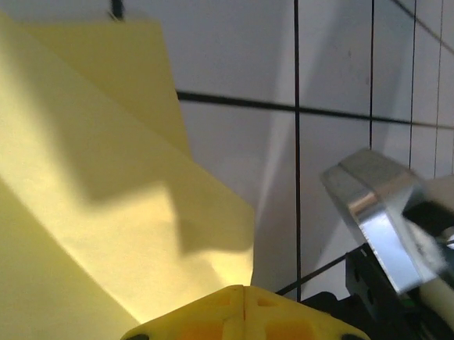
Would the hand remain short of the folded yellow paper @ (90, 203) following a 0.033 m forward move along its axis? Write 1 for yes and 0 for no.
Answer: 0
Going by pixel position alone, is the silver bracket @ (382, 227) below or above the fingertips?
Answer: The silver bracket @ (382, 227) appears above the fingertips in the image.
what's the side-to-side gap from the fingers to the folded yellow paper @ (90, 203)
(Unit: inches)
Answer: Lining my fingers up with the folded yellow paper @ (90, 203) takes a sideways move of 2 in left.
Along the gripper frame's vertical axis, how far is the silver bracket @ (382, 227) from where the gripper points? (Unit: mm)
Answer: The gripper's vertical error to the silver bracket @ (382, 227), expressed in its own frame, is 21 mm up.
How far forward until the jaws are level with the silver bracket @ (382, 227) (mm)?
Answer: The silver bracket @ (382, 227) lies ahead of the gripper tips, along the gripper axis, by 8 mm.
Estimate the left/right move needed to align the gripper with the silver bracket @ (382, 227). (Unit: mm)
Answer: Compared with the fingertips, the silver bracket @ (382, 227) sits off to the side by 42 mm right.
